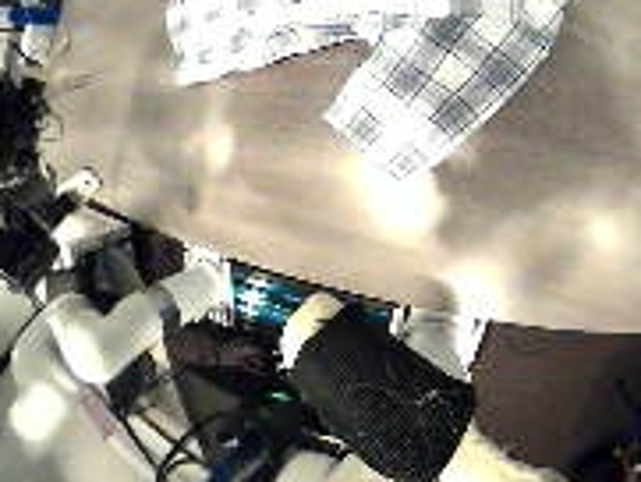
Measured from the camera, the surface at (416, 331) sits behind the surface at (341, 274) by five centimetres.
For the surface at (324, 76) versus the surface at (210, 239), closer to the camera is the surface at (324, 76).
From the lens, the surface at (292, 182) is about thirty-two centimetres away.
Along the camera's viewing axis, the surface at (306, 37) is twenty-five centimetres out.
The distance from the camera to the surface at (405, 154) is twenty-five centimetres.
